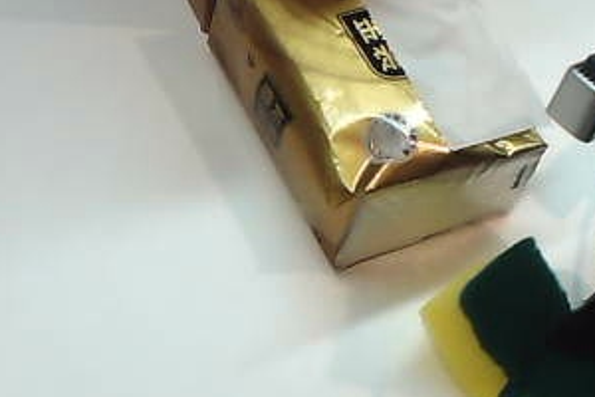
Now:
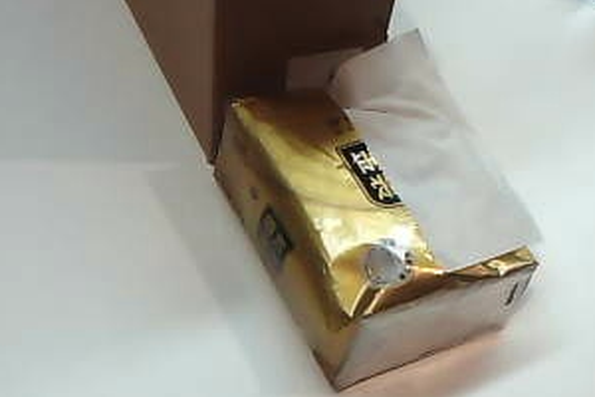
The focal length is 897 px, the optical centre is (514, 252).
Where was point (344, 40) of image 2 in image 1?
out of view
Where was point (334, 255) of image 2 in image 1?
[335, 127]
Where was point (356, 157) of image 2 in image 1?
[358, 25]
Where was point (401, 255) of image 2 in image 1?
[405, 130]
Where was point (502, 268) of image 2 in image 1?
[510, 149]
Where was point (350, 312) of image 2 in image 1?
[351, 188]
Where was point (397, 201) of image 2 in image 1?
[401, 73]
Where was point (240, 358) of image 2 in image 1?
[237, 233]
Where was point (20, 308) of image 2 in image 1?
[7, 173]
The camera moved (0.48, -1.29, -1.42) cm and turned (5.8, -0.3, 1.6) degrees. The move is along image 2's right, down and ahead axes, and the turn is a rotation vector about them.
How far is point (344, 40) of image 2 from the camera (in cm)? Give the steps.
Same point in image 1: out of view, so can't triangulate
Depth ≈ 44.3 cm
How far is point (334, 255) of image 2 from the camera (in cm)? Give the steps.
Same point in image 1: (335, 127)
Lens distortion: small
Without the rotation = (335, 127) rotated by (-5.8, 0.3, -1.6) degrees = (339, 224)
Disparity in y = 224 − 255 = -31 px
Pixels from centre = 224 − 252 = -28 px
Depth = (focal length × move down − pixels from centre × move ahead) ÷ disparity = (897 × (-1.29) − (-28) × (-1.42)) ÷ (-31) = (-1157.13 − 39.76) ÷ (-31) = -1196.89 ÷ (-31) = 38.6 cm
